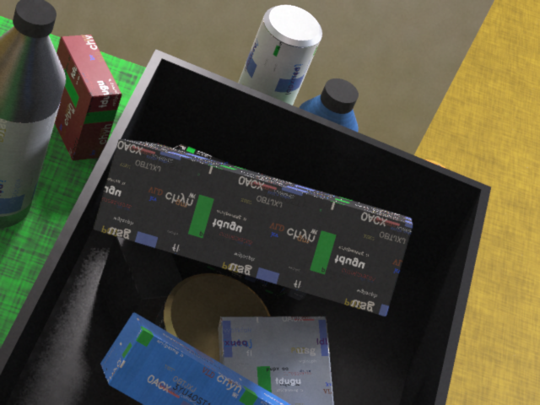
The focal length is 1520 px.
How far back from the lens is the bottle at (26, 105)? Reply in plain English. From where the picture was taken, the bottle at (26, 105) is about 113.4 cm away.
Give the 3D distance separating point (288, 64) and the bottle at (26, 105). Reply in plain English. The estimated distance from the bottle at (26, 105) to point (288, 64) is 26.8 cm.
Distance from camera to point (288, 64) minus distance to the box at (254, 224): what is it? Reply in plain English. Subtracting the depth of the box at (254, 224) from that of point (288, 64) gives 27.6 cm.
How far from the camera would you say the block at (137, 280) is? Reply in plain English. The camera depth at the block at (137, 280) is 115.3 cm.
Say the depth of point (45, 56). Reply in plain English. The distance between the lens and point (45, 56) is 112.8 cm.
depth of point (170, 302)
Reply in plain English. Measured from the camera, point (170, 302) is 111.2 cm away.
